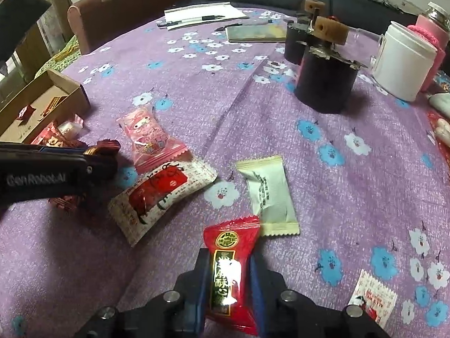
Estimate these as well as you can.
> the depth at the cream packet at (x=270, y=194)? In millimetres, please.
About 132 millimetres.
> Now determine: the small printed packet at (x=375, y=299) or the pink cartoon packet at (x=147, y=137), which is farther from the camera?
The pink cartoon packet.
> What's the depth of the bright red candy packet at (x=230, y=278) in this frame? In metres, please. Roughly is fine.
About 0.10 metres.
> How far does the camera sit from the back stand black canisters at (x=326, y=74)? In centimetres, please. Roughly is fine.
About 16 centimetres.
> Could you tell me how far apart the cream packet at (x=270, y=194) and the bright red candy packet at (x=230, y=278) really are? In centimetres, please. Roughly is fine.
About 6 centimetres.
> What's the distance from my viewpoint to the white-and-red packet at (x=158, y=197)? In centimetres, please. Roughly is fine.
About 13 centimetres.
